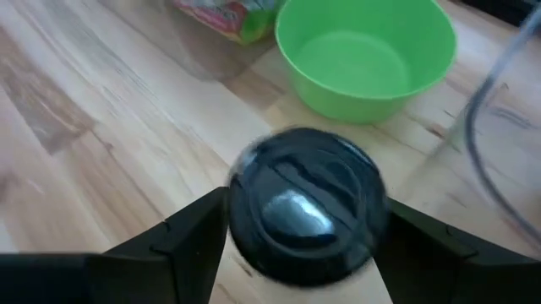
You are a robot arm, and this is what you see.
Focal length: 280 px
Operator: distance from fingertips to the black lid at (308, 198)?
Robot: approx. 3.4 cm
